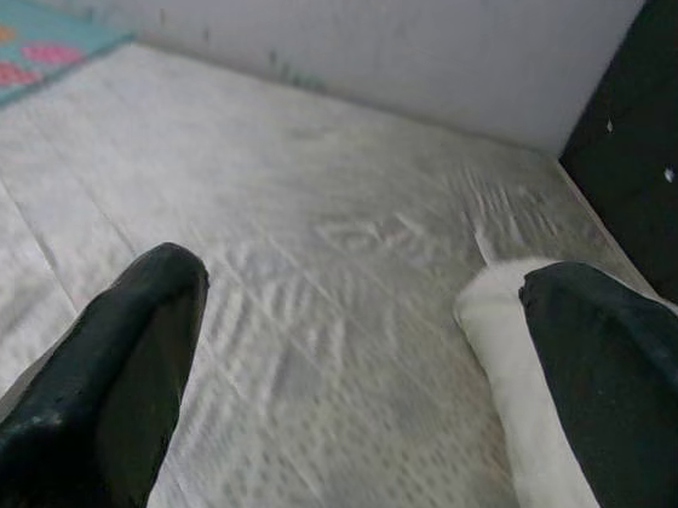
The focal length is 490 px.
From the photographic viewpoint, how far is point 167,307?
0.250 ft

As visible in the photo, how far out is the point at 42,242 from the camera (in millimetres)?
643

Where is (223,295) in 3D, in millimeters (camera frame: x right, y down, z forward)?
(-152, 55, 645)

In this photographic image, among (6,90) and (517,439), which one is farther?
(6,90)

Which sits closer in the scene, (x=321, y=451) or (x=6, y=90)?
(x=321, y=451)

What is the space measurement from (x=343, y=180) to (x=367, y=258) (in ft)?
0.825

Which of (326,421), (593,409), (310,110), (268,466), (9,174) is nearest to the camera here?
(593,409)

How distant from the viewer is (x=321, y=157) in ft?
3.450

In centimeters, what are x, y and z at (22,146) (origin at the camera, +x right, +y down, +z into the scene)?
(-53.1, -17.9, 81.1)

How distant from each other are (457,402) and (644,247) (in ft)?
2.086

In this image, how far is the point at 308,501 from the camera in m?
0.457

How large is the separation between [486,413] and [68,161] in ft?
2.452

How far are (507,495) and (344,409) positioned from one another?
0.190 m

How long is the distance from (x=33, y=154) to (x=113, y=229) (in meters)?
0.246

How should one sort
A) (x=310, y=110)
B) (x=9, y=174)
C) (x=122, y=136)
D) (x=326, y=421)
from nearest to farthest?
(x=326, y=421) → (x=9, y=174) → (x=122, y=136) → (x=310, y=110)

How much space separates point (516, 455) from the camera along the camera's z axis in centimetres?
49.2

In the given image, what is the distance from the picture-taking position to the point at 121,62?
3.946 feet

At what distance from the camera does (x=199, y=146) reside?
0.956 m

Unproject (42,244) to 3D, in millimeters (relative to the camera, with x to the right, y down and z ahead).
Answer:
(-390, -12, 638)

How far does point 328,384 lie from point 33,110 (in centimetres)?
78.5

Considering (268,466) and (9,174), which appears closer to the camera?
(268,466)

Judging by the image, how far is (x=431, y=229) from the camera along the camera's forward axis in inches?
36.59

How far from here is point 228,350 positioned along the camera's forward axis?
0.574 m
